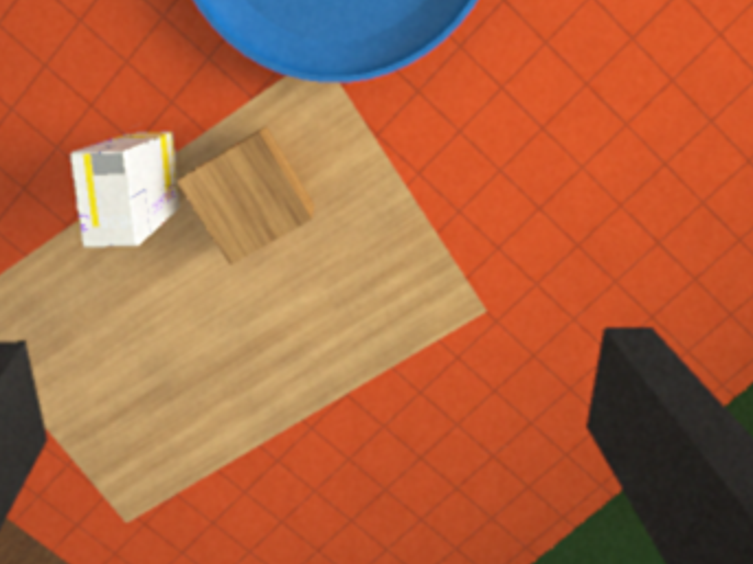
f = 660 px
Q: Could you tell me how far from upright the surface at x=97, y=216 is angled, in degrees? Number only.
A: 90
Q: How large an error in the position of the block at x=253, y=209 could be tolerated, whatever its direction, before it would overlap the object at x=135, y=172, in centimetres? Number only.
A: 1.0
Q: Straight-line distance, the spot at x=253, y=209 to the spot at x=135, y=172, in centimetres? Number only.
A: 8.1
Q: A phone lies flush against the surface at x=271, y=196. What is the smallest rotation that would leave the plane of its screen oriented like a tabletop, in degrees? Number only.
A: 0
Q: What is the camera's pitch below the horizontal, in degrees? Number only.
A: 71
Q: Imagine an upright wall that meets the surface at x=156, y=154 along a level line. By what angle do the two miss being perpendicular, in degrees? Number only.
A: 90
